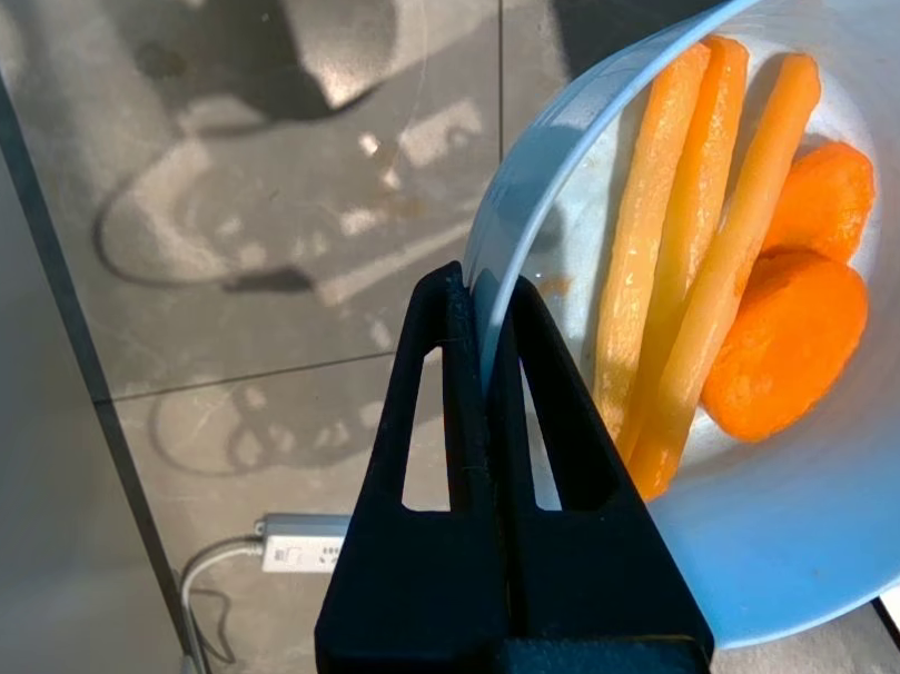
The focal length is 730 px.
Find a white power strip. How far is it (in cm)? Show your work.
Location: (304, 536)
Edge pixels: (303, 571), (304, 513)
Span in pixels = sqrt((304 - 303)^2 + (571 - 513)^2) = 58 px
True span ≈ 6.4 cm
Distance = focal length * true span / span in pixels = 730 * 6.4 / 58 = 80.6 cm
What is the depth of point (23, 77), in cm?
51.6
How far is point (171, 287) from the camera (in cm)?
62.2
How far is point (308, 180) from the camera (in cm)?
59.8
